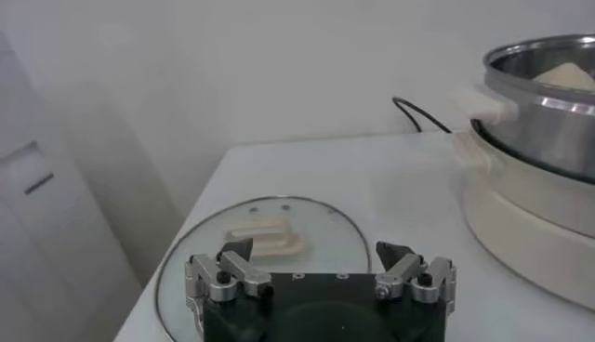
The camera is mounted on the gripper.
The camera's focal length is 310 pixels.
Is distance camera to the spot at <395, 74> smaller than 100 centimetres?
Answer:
yes
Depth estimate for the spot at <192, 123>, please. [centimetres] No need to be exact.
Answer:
72
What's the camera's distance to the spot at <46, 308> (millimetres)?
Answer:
562
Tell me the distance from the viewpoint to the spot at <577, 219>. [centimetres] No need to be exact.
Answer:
28
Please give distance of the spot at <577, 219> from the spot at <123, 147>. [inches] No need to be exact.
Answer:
34
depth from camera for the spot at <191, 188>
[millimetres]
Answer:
816
